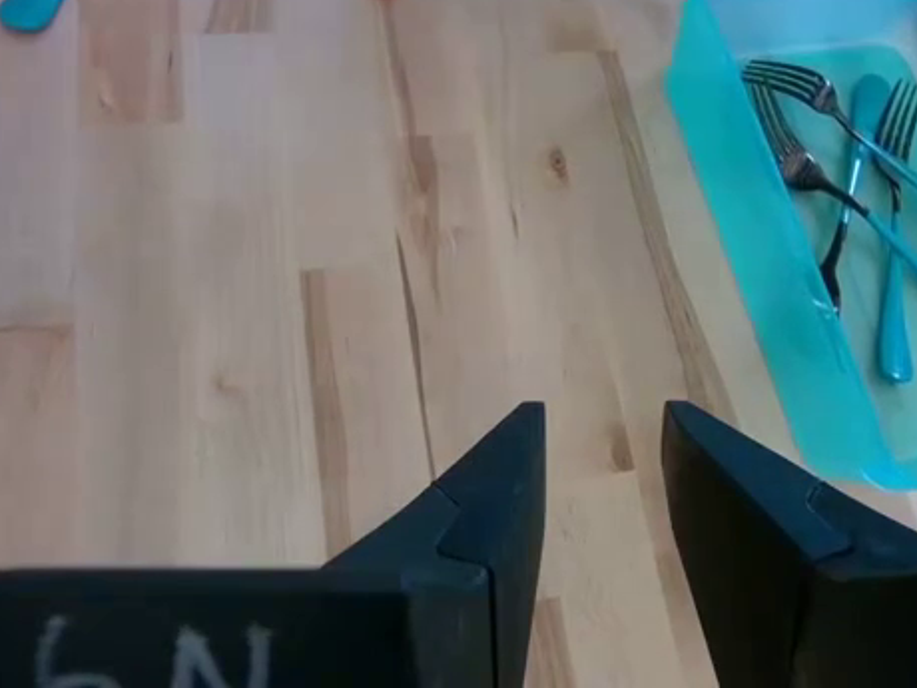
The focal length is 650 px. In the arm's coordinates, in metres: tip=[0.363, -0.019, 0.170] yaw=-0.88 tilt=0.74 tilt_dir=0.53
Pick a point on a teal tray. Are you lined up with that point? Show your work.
Teal tray: pixel (844, 395)
Going straight down, the gripper lands at: (517, 518)
Gap right in the image ~ 0.124 m
Gap up in the image ~ 0.044 m
Image right, in the arm's axes = (cos(yaw), sin(yaw)) = (cos(-0.88), sin(-0.88)) = (0.637, -0.771)
Image up, in the arm's axes = (-sin(yaw), cos(yaw)) = (0.771, 0.637)
Move = gap right * image right + gap up * image up = 0.124 * (0.637, -0.771) + 0.044 * (0.771, 0.637) = (0.113, -0.068) m
Goal = tip + move = (0.363, -0.019) + (0.113, -0.068) = (0.476, -0.087) m
Distance to move = sqrt(0.113**2 + (-0.068)**2) = 0.132 m
Lined up (within 0.02 m)? 0.132 >= 0.02, so no
